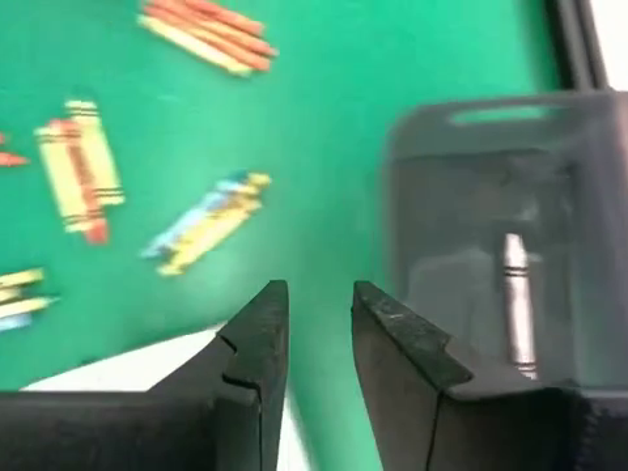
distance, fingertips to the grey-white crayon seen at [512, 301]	0.215 m.
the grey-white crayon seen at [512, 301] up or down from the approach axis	Down.
